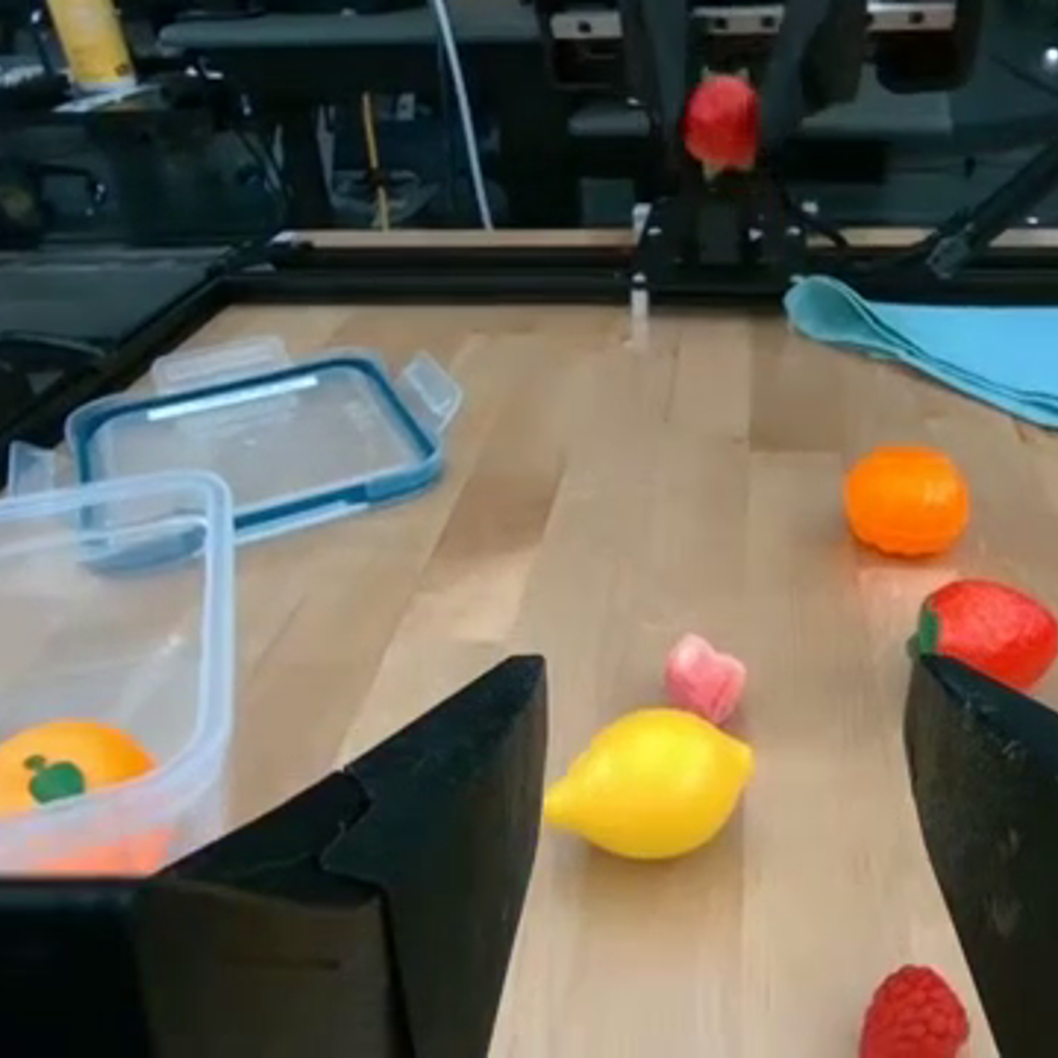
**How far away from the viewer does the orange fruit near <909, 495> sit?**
40.1 centimetres, roughly.

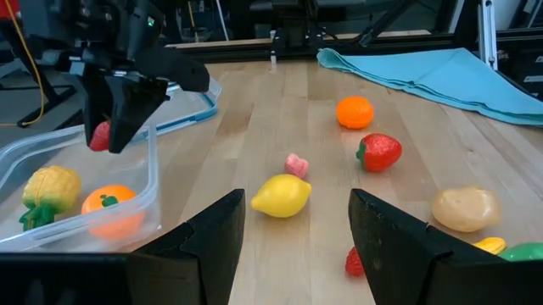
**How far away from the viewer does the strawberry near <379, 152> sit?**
30.5 centimetres, roughly.

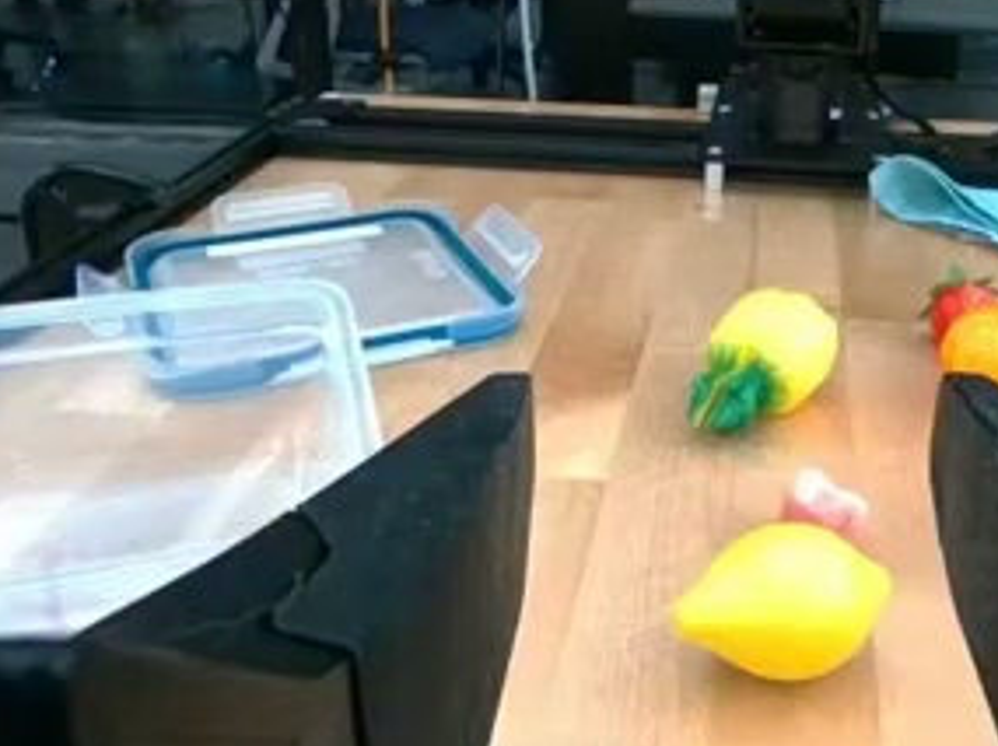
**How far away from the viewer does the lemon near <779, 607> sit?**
31.4 centimetres, roughly.

